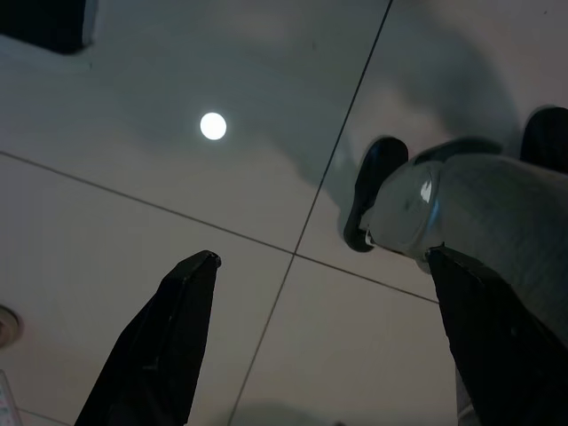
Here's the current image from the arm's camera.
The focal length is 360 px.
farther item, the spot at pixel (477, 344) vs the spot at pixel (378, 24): the spot at pixel (378, 24)
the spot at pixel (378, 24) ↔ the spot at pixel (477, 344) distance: 515 mm
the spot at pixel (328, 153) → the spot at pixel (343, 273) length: 210 mm
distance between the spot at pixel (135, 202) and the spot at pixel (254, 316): 283 mm
